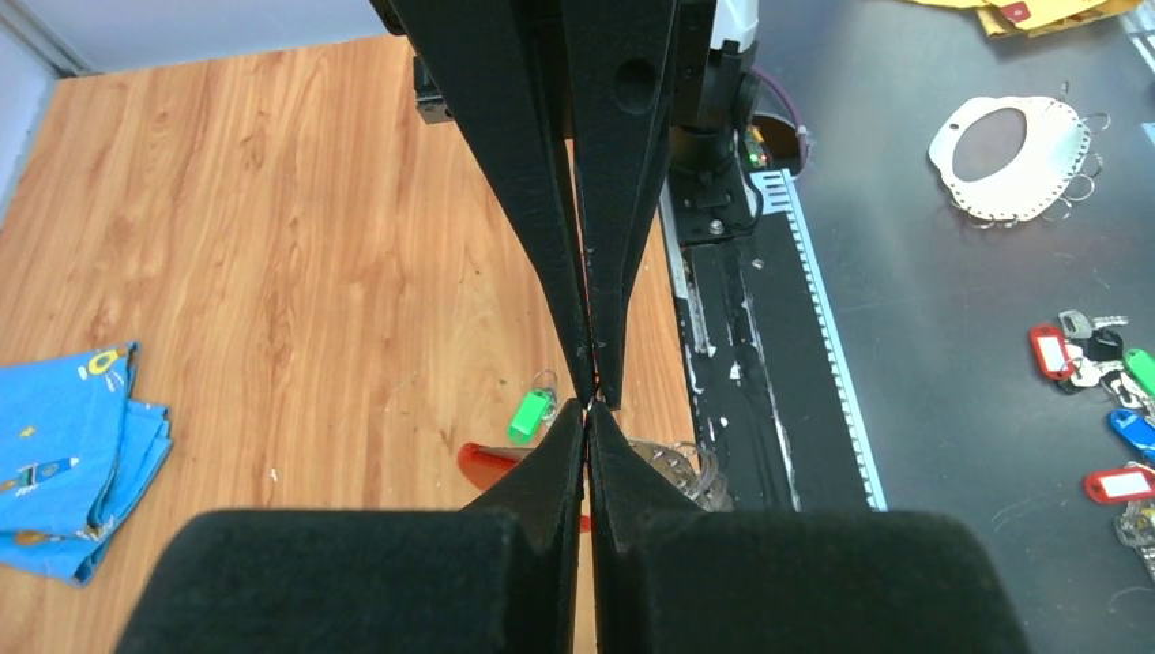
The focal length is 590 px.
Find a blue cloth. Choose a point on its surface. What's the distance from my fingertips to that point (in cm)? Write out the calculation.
Where the fingertips would meet: at (585, 406), depth ≈ 14.9 cm
Blue cloth: at (86, 442), depth ≈ 50.3 cm
Ahead = object depth − fingertip depth = 50.3 − 14.9 = 35.4 cm
Right of the fingertips ≈ -43.4 cm
Down from the fingertips ≈ 7.6 cm
Total distance = √(ahead² + right² + down²) = √(35.4² + (-43.4)² + 7.6²) = 56.5 cm
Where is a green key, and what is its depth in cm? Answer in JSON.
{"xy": [535, 402], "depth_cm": 49.3}
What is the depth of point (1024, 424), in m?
0.453
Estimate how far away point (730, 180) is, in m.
0.560
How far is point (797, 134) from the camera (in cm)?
58.2
